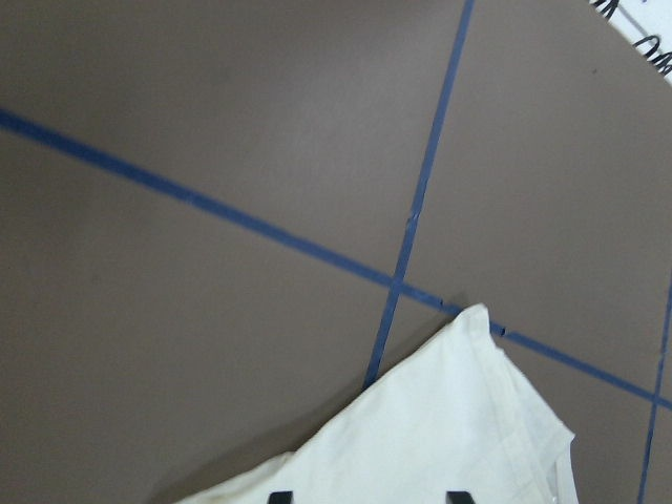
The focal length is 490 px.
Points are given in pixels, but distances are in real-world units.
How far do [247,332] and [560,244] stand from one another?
0.332 meters

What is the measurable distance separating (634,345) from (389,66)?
413mm

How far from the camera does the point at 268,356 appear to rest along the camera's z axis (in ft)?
1.049

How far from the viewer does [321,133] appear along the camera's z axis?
351mm

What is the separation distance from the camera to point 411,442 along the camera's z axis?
371 millimetres

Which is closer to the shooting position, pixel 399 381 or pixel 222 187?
pixel 222 187

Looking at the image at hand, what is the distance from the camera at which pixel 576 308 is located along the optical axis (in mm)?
491

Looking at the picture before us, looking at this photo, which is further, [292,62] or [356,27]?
[356,27]

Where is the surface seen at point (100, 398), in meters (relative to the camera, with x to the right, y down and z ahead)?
(-0.130, 0.079, 0.269)

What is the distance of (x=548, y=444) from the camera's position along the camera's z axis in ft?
1.482

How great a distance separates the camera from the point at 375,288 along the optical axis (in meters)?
0.365

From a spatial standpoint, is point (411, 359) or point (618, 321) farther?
point (618, 321)

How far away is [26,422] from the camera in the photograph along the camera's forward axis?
251 millimetres

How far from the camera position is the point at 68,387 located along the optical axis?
0.857 ft

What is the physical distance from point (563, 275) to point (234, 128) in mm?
350

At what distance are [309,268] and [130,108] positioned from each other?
0.148 meters

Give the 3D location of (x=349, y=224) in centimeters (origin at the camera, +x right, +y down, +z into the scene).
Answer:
(0.9, -2.2, 35.7)

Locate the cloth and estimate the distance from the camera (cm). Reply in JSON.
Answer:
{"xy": [441, 441], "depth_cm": 38.7}
